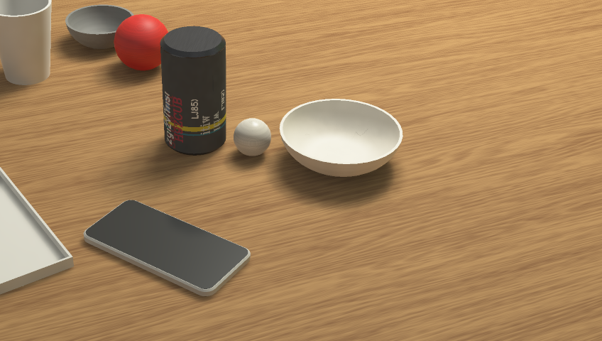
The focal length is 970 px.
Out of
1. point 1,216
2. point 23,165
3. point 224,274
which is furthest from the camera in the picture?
point 23,165

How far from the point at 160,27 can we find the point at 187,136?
198 mm

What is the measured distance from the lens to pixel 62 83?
1143 millimetres

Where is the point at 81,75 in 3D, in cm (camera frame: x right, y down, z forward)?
(-26.2, -11.3, 116.0)

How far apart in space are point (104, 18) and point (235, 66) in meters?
0.19

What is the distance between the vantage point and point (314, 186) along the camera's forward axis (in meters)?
0.99

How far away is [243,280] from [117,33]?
0.42m

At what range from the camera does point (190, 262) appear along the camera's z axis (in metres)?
0.87

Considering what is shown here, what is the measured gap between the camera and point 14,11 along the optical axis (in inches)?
44.90

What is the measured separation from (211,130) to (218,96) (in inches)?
1.51

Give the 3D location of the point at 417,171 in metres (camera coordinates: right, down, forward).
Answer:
(0.122, 0.001, 1.019)

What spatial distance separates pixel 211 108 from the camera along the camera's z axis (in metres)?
1.00

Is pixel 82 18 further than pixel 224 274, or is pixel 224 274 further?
pixel 82 18

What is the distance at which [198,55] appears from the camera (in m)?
0.96

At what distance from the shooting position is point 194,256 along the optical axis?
0.88 m

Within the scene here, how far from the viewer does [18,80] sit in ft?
3.71

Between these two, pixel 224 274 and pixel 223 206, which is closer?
pixel 224 274
